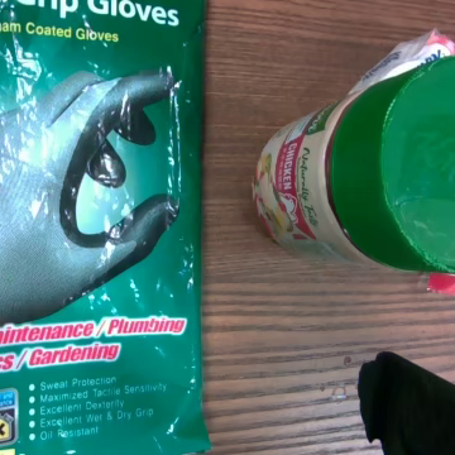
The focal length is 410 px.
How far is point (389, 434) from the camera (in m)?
0.090
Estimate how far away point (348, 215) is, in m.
0.128
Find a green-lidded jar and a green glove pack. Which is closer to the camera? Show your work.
Green-lidded jar: at (403, 183), depth ≈ 11.6 cm
Green glove pack: at (27, 99), depth ≈ 15.5 cm
Depths: 11.6 < 15.5
Closer: green-lidded jar
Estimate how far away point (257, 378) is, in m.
0.196
